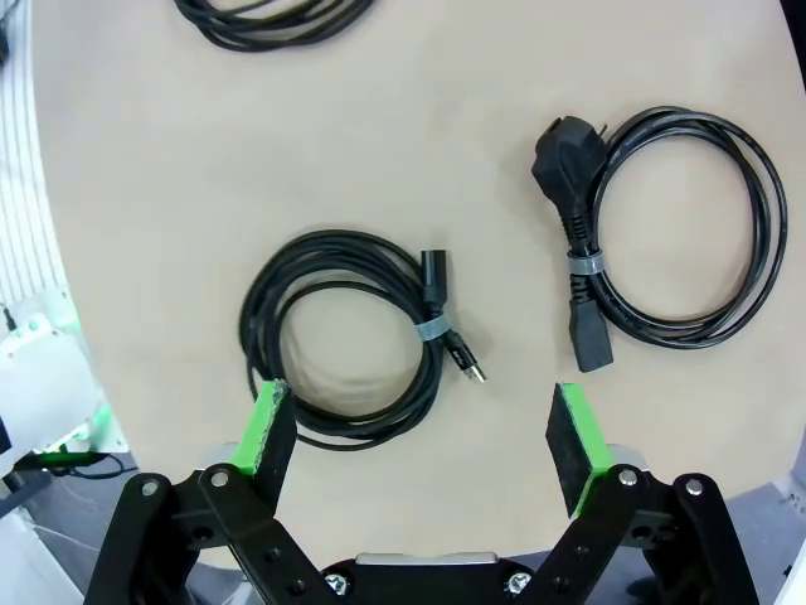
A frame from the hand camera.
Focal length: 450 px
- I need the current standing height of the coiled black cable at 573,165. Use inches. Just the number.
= 1.4
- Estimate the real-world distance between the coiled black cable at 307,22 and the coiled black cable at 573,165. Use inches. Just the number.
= 7.0
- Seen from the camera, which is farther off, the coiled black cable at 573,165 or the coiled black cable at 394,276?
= coiled black cable at 394,276
